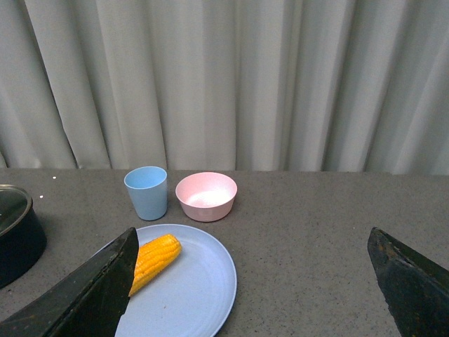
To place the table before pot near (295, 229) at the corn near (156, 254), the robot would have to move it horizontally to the left in the image.
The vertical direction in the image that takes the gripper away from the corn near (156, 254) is up.
